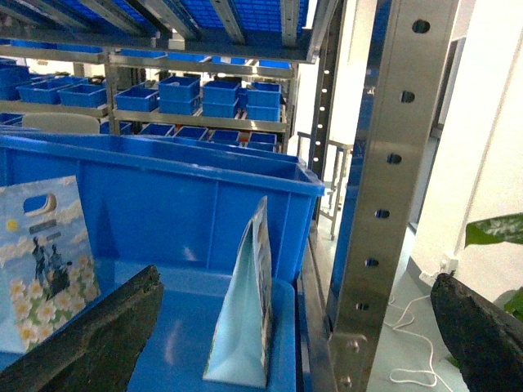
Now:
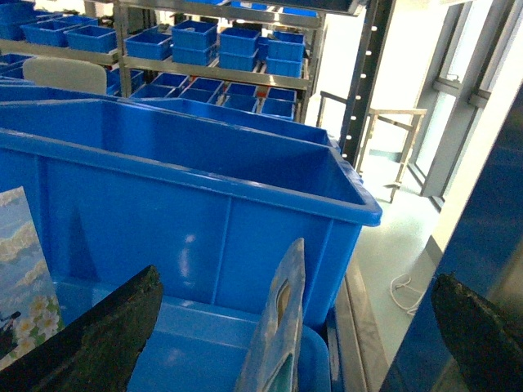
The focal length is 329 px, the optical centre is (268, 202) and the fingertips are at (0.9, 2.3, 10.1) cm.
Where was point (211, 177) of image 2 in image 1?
[203, 168]
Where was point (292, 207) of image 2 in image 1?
[261, 186]
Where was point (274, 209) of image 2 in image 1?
[250, 189]
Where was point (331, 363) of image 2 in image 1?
[297, 301]
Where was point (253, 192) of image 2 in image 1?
[234, 176]
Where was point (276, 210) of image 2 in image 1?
[251, 189]
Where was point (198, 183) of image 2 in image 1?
[194, 171]
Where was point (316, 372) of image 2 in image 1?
[285, 305]
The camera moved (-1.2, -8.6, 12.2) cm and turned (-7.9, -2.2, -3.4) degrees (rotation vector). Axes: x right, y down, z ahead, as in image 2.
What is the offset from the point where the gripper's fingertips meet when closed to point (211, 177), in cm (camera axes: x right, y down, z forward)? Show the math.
Match in image 1: (203, 168)
Lens distortion: small
With the camera's turn undone = (203, 168) rotated by (7.9, 2.2, 3.4) degrees = (218, 118)
Shift in y = 118 − 177 = -59 px
Pixels from centre = 118 − 202 = -84 px
Depth = (focal length × move down − pixels from centre × move ahead) ÷ shift = (329 × (-8.6) − (-84) × 12.2) ÷ (-59) = (-2829.4 − (-1024.8)) ÷ (-59) = -1804.6 ÷ (-59) = 30.6 cm
Right of the camera = (x − centre x) × depth ÷ focal length = (211 − 268) × 30.6 ÷ 329 = -5.3 cm
Down from the camera = (y − centre y) × depth ÷ focal length = (177 − 202) × 30.6 ÷ 329 = -2.3 cm
Offset = (right, down, depth) − fingertips = (-5.3, -2.3, 30.6) − (0.9, 2.3, 10.1) = (-6.2, -4.6, 20.5) cm
Between the fingers? no
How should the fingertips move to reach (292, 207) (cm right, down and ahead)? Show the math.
Match in image 1: (261, 186)
Lens distortion: small
With the camera's turn undone = (261, 186) rotated by (7.9, 2.2, 3.4) degrees = (276, 140)
Shift in y = 140 − 207 = -67 px
Pixels from centre = 140 − 202 = -62 px
Depth = (focal length × move down − pixels from centre × move ahead) ÷ shift = (329 × (-8.6) − (-62) × 12.2) ÷ (-67) = (-2829.4 − (-756.4)) ÷ (-67) = -2073 ÷ (-67) = 30.9 cm
Right of the camera = (x − centre x) × depth ÷ focal length = (292 − 268) × 30.9 ÷ 329 = 2.3 cm
Down from the camera = (y − centre y) × depth ÷ focal length = (207 − 202) × 30.9 ÷ 329 = 0.5 cm
Offset = (right, down, depth) − fingertips = (2.3, 0.5, 30.9) − (0.9, 2.3, 10.1) = (1.4, -1.8, 20.8) cm
Between the fingers? no
